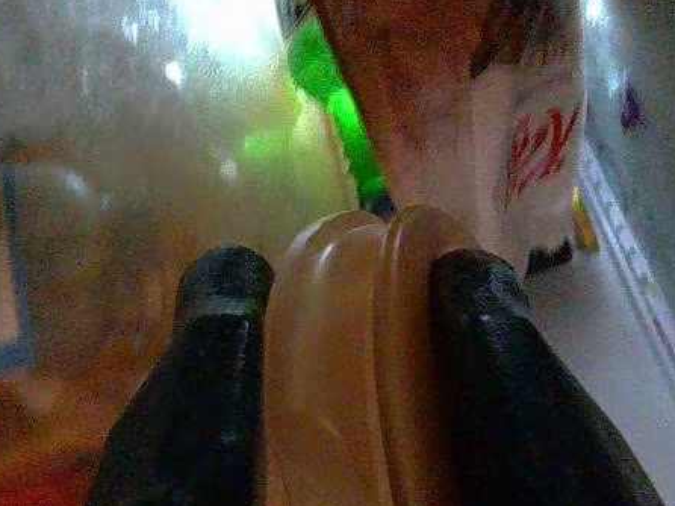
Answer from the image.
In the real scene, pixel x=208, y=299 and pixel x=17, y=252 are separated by 13.6 cm, point to point.
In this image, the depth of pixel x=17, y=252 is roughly 18.9 cm.
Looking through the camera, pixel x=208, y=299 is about 8.2 cm away.
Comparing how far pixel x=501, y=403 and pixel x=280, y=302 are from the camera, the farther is pixel x=280, y=302.
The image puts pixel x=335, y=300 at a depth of 8.4 cm.
